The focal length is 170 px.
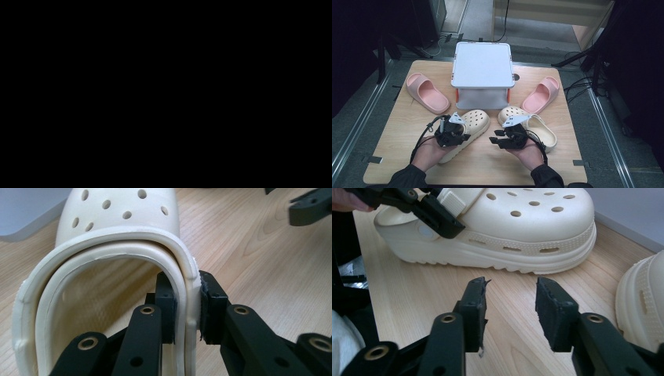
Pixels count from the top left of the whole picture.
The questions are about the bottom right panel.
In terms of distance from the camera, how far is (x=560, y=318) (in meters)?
0.073

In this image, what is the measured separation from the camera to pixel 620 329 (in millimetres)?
153

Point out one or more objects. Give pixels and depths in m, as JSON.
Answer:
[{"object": "held clog", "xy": [520, 231], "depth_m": 0.158}]

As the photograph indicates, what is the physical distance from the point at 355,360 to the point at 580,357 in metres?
0.080

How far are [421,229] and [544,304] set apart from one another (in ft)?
0.529

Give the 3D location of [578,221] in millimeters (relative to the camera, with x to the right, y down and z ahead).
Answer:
(74, -55, 155)

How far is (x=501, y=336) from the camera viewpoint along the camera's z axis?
0.568 ft

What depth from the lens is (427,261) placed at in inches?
9.03

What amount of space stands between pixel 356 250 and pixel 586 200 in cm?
142.6

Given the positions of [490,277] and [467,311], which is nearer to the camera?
[467,311]

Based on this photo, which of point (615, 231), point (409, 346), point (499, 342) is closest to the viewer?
point (409, 346)

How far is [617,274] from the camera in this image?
178mm

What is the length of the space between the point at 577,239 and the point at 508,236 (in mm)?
66

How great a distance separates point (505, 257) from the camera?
0.605 ft

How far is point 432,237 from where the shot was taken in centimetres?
19.0

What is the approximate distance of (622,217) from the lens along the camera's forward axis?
7.81 inches

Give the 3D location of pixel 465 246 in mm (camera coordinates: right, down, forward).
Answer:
(-36, -39, 190)

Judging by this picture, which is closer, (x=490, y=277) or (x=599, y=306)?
(x=599, y=306)
